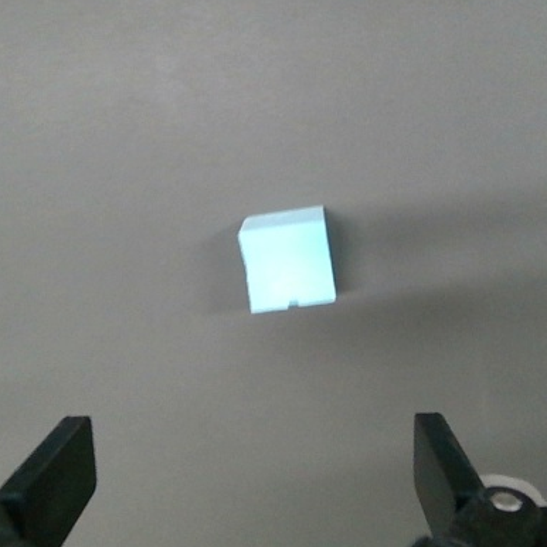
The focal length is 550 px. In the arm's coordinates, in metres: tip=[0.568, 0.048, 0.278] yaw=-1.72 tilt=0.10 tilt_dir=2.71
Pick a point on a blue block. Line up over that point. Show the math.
Blue block: at (289, 260)
Going straight down, the gripper lands at: (284, 276)
Offset right in the image ≈ 0.003 m
Offset up in the image ≈ 0.011 m
Image right, in the arm's axes = (cos(yaw), sin(yaw)) = (cos(-1.72), sin(-1.72)) = (-0.149, -0.989)
Image up, in the arm's axes = (-sin(yaw), cos(yaw)) = (0.989, -0.149)
Move = offset right × image right + offset up × image up = 0.003 × (-0.149, -0.989) + 0.011 × (0.989, -0.149) = (0.010, -0.005) m
Target = tip + move = (0.568, 0.048) + (0.010, -0.005) = (0.578, 0.043) m
Distance to move = √(0.010² + (-0.005)²) = 0.011 m
Lined up before the move (within 0.02 m)? 0.011 < 0.02, so yes
